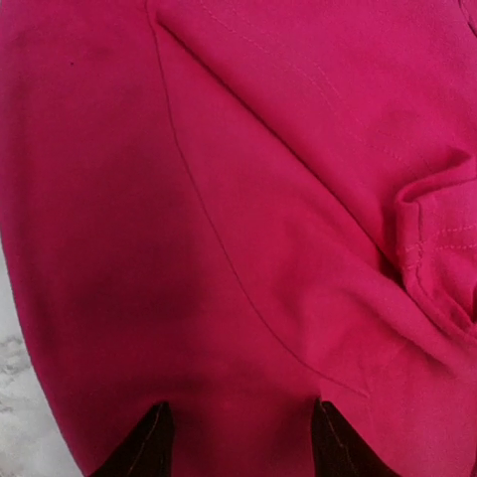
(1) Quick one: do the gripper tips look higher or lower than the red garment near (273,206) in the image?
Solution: lower
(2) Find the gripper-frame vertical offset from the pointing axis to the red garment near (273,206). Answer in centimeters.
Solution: up: 5.7 cm
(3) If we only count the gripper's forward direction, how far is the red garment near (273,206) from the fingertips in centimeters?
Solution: 3.1 cm
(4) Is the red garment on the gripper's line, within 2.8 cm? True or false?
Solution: false
